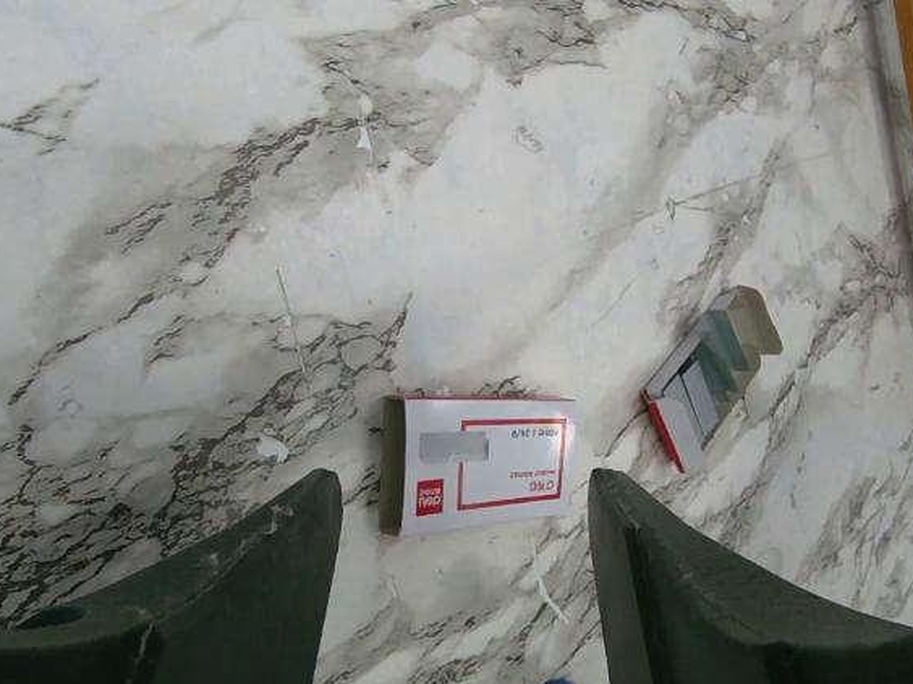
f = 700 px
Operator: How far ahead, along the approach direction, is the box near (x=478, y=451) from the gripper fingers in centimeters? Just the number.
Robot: 4.1
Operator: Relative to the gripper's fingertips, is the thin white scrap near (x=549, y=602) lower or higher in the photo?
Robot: Lower.
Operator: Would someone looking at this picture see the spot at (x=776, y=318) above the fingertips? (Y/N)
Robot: Y.
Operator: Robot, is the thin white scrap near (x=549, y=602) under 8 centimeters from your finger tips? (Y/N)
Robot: N.
